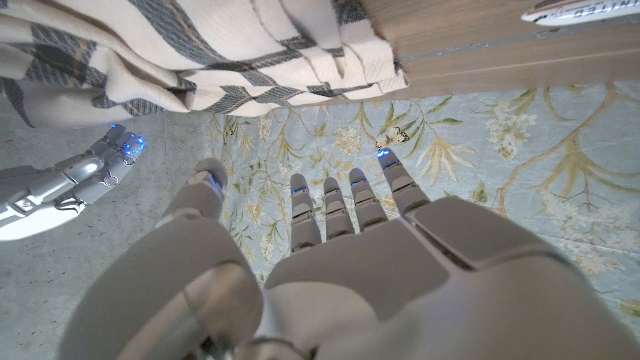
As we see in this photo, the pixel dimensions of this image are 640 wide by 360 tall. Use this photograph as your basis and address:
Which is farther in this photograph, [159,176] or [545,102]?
[159,176]

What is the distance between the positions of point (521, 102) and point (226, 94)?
567 mm

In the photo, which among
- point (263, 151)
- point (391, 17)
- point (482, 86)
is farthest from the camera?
point (263, 151)

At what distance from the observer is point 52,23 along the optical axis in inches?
7.08

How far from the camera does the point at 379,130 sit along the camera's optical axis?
57.7 cm

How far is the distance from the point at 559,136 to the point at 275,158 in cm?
70.1

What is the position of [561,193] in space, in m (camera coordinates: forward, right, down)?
(0.405, 0.448, 0.013)

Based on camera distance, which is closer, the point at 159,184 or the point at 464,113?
the point at 464,113

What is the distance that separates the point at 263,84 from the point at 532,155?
1.644ft

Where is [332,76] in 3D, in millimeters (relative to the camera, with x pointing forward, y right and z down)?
(277, 22, -125)

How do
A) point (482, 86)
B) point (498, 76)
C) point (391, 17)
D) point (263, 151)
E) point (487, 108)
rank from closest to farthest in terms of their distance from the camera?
point (391, 17) → point (498, 76) → point (482, 86) → point (487, 108) → point (263, 151)

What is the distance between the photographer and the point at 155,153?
87.2 centimetres

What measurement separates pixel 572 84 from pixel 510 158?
0.14 metres

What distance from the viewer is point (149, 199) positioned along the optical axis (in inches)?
34.40

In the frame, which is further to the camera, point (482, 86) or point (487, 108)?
point (487, 108)

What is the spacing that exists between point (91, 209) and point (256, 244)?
551mm

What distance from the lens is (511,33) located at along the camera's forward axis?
0.21 metres

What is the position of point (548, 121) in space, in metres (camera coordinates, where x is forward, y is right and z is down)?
(0.406, 0.425, -0.107)

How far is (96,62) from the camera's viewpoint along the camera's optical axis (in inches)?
8.93

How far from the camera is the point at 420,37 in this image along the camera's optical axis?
0.746 ft

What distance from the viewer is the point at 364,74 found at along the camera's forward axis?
28.5 centimetres

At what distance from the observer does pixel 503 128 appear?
1.448 ft

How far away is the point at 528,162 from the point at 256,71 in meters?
0.51
